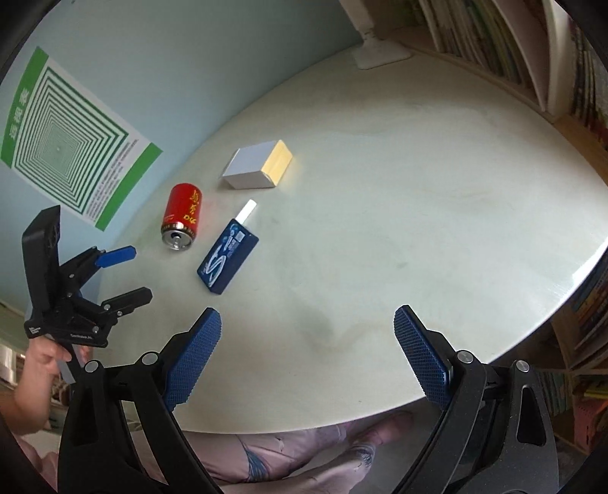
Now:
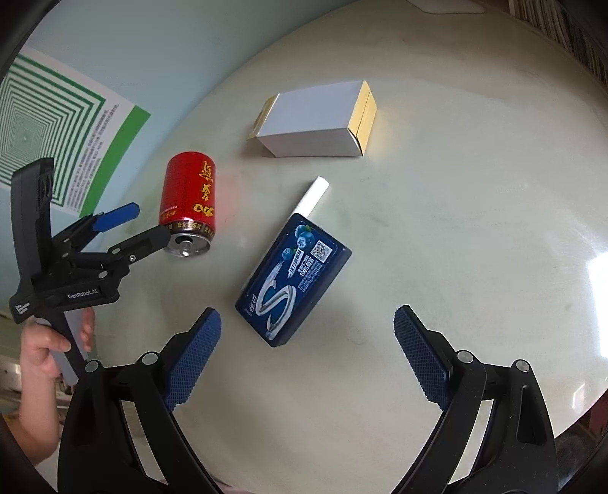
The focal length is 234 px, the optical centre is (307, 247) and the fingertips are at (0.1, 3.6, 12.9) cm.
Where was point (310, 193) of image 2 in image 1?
[245, 208]
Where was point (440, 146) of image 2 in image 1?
[319, 174]
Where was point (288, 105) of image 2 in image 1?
[241, 156]
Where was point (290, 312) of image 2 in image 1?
[221, 269]
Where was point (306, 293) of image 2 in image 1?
[229, 258]
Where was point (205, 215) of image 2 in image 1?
[190, 222]
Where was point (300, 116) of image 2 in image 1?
[244, 163]
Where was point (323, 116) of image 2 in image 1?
[253, 164]
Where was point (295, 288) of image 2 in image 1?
[225, 256]
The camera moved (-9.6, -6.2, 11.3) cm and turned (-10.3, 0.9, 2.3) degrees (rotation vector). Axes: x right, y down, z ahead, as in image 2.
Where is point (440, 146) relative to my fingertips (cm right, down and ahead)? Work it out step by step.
Same point in image 1: (319, 174)
Lens distortion: too large to triangulate
Estimated depth ≈ 14.6 cm
Right of the camera ≈ 10.2 cm
Down from the camera ≈ -7.8 cm
Offset = (right, down, depth) - fingertips = (10.2, -7.8, 14.6) - (0.1, 3.6, 12.9) = (10.1, -11.4, 1.7) cm
If I closed now, would that point be between the fingertips? no
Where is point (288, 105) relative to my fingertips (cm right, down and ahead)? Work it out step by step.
Same point in image 1: (241, 156)
Lens distortion: too large to triangulate
Estimated depth ≈ 18.6 cm
Right of the camera ≈ -1.7 cm
Down from the camera ≈ -13.2 cm
Offset = (right, down, depth) - fingertips = (-1.7, -13.2, 18.6) - (0.1, 3.6, 12.9) = (-1.8, -16.8, 5.7) cm
If I closed now, would that point be between the fingertips? no
